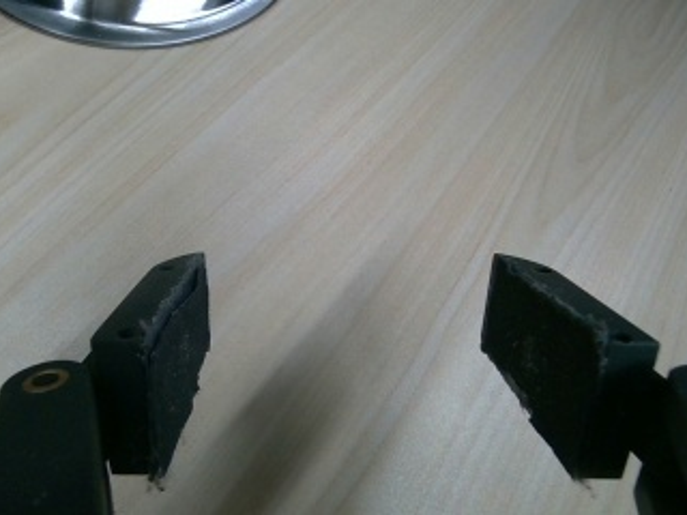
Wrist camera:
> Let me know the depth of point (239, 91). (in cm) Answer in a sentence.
Measured from the camera, point (239, 91) is 17.6cm away.
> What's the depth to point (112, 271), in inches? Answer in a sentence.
The camera is separated from point (112, 271) by 5.4in.
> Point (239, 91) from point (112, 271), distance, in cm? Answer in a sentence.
Measured in 3D, the distance from point (239, 91) to point (112, 271) is 8.4cm.
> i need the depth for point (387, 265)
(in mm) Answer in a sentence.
The z-distance from the camera to point (387, 265) is 161mm.
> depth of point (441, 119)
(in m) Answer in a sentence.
Point (441, 119) appears at a camera distance of 0.194m.
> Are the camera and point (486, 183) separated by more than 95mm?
Yes
